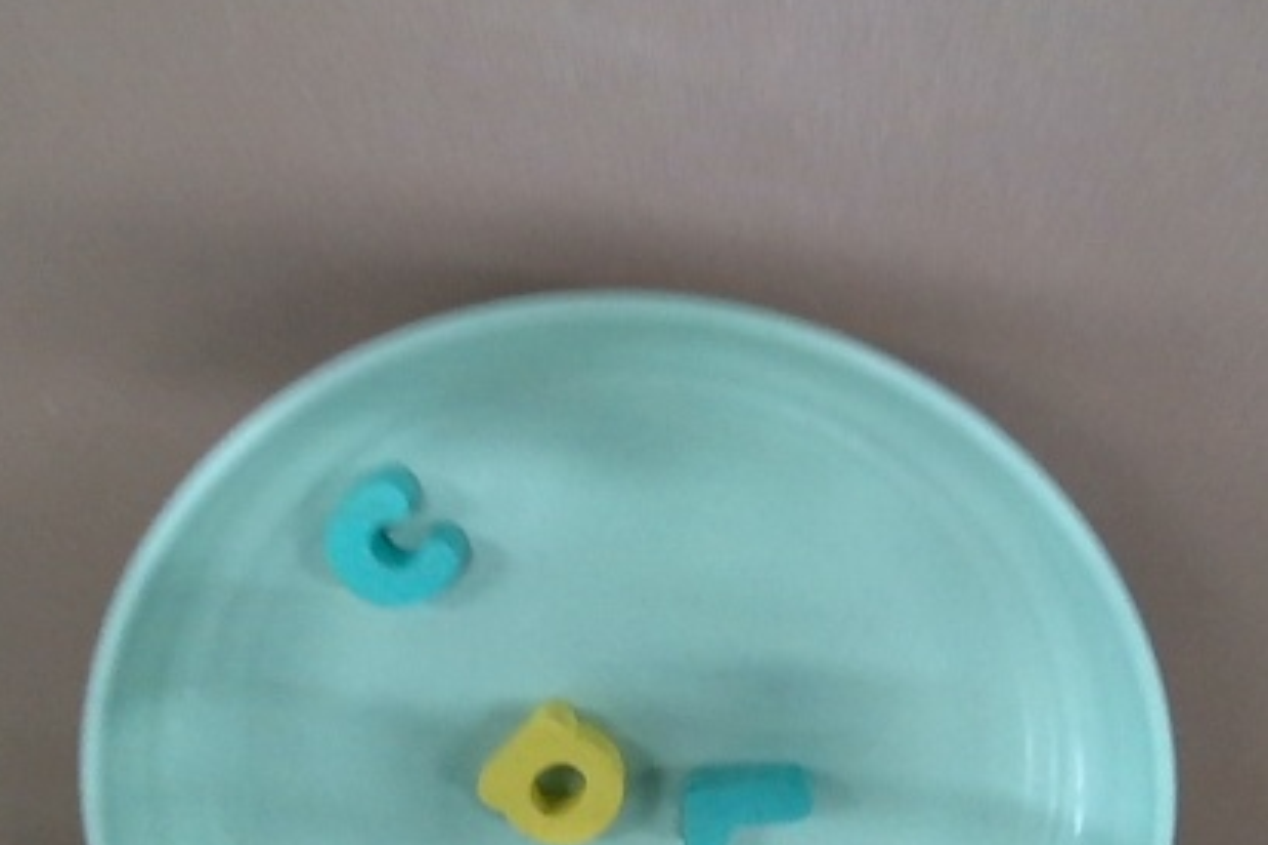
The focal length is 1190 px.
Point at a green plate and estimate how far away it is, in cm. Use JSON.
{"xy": [759, 545], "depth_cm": 22.5}
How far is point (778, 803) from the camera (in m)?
0.232
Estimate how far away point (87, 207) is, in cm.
21.7
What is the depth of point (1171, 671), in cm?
23.6
